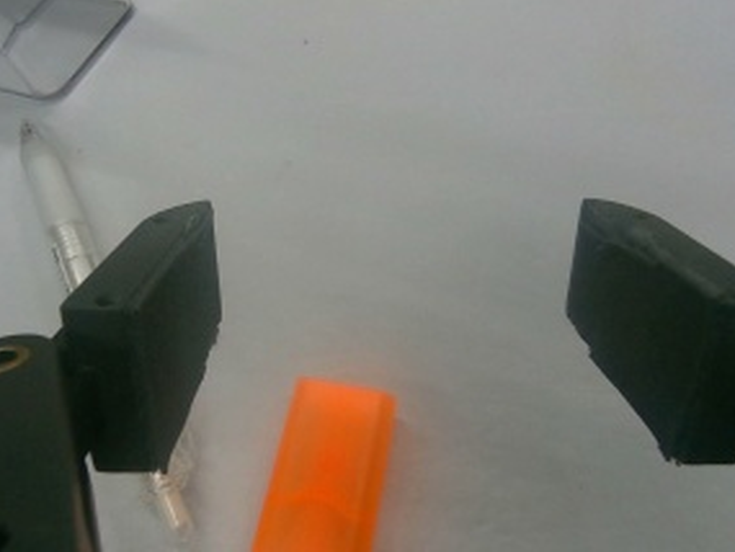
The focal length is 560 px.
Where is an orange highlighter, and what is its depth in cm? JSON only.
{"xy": [321, 512], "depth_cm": 11.6}
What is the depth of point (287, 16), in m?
0.224
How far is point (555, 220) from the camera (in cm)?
16.8
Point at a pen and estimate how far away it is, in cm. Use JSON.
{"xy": [65, 223], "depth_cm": 17.7}
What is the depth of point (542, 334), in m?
0.150
